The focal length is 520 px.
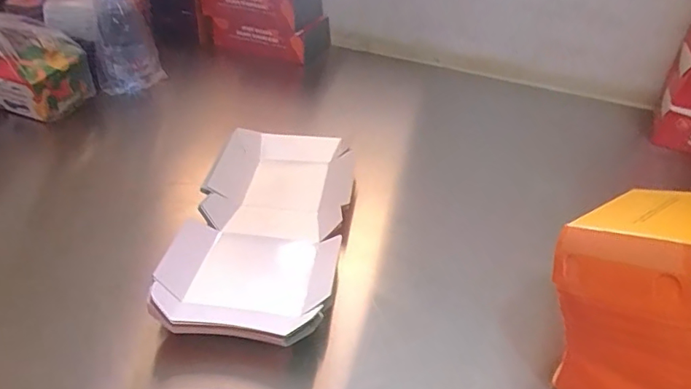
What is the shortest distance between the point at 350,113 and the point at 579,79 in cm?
41.1

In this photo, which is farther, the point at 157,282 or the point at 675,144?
the point at 675,144

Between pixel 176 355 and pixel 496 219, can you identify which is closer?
pixel 176 355

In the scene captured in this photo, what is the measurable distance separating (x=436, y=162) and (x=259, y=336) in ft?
2.418

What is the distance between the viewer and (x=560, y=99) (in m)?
0.922

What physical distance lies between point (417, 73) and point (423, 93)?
4.8cm

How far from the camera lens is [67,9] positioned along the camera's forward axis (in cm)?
79.6

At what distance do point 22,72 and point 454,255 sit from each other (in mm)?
865

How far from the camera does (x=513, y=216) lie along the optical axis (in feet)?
3.516

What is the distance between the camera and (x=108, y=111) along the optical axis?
0.830 metres

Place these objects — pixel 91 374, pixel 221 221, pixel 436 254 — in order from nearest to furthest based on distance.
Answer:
1. pixel 91 374
2. pixel 221 221
3. pixel 436 254

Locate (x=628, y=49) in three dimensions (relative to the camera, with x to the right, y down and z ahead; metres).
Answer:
(0.435, -0.224, 0.803)

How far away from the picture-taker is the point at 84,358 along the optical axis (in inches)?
18.02

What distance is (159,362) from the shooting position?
17.64 inches

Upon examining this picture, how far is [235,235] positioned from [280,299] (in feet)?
0.386

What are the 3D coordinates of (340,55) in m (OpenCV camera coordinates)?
(-0.010, -0.251, 0.945)

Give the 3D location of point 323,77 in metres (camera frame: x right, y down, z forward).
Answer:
(-0.040, -0.211, 0.943)

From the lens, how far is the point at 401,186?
1.150 metres

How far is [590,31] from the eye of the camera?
0.804 metres

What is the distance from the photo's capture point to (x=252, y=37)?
92.2cm

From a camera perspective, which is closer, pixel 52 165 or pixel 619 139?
pixel 52 165

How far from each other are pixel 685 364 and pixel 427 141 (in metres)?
0.796

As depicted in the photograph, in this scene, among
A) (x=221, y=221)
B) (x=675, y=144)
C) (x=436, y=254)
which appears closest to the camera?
(x=221, y=221)
